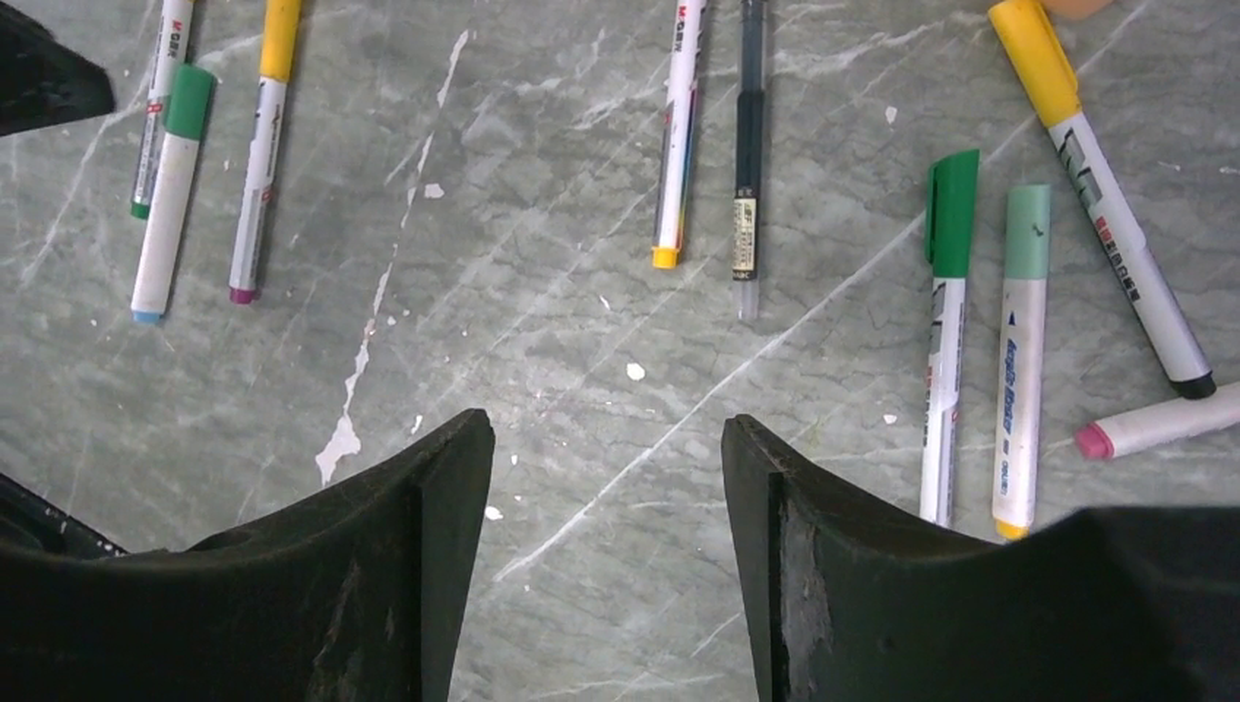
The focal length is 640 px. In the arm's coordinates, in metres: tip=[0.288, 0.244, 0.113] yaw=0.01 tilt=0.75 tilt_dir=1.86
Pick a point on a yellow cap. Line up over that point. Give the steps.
Yellow cap: at (1040, 51)
Spot straight below the gripper: (686, 355)
Gap right in the image: about 0.112 m
Gap up in the image: about 0.102 m
Image right, in the arm's axes = (cos(yaw), sin(yaw)) = (cos(0.01), sin(0.01)) = (1.000, 0.010)
Image up, in the arm's axes = (-sin(yaw), cos(yaw)) = (-0.010, 1.000)
Move = gap right * image right + gap up * image up = 0.112 * (1.000, 0.010) + 0.102 * (-0.010, 1.000) = (0.111, 0.103) m
New position = tip + move = (0.288, 0.244) + (0.111, 0.103) = (0.399, 0.347) m
Distance to move = sqrt(0.111^2 + 0.103^2) = 0.151 m
Lined up before the move (within 0.02 m)? 0.151 >= 0.02, so no
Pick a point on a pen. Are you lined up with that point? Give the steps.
Pen: at (1191, 364)
Spot straight below the gripper: (686, 355)
Gap right in the image: about 0.164 m
Gap up in the image: about 0.004 m
Image right, in the arm's axes = (cos(yaw), sin(yaw)) = (cos(0.01), sin(0.01)) = (1.000, 0.010)
Image up, in the arm's axes = (-sin(yaw), cos(yaw)) = (-0.010, 1.000)
Move = gap right * image right + gap up * image up = 0.164 * (1.000, 0.010) + 0.004 * (-0.010, 1.000) = (0.164, 0.006) m
New position = tip + move = (0.288, 0.244) + (0.164, 0.006) = (0.452, 0.250) m
Distance to move = sqrt(0.164^2 + 0.006^2) = 0.164 m
Lined up (within 0.02 m)? 0.164 >= 0.02, so no
